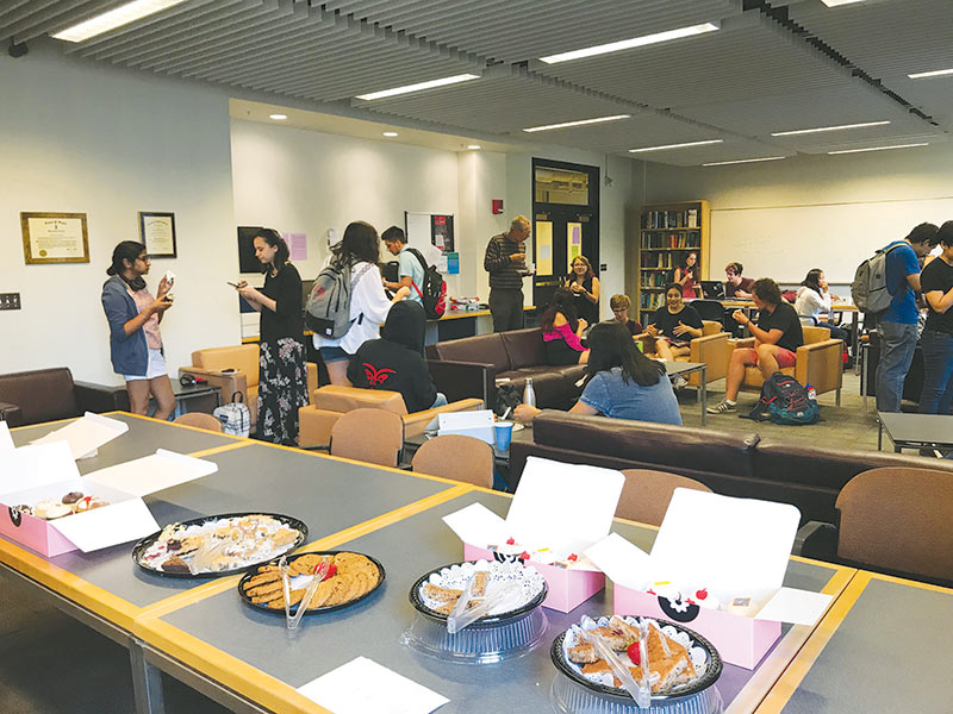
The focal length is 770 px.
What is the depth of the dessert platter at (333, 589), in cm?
165.5
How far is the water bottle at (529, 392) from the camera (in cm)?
457.4
